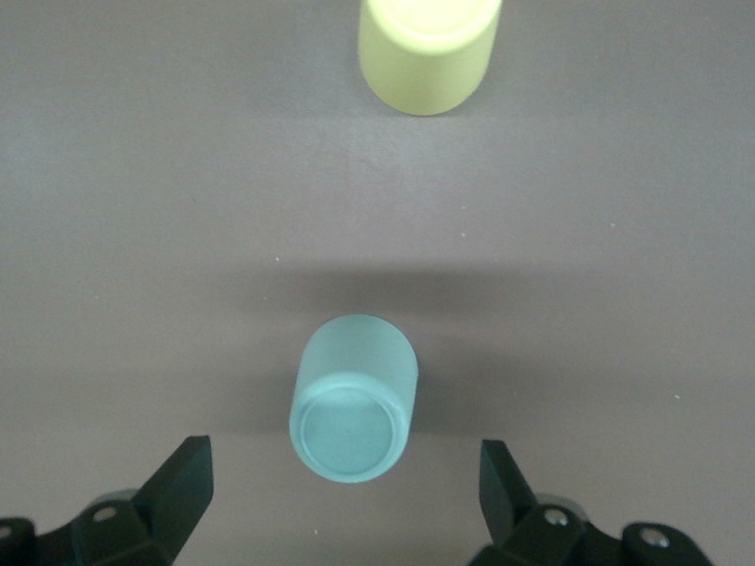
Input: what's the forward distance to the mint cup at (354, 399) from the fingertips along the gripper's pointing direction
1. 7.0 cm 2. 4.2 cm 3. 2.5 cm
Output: 2
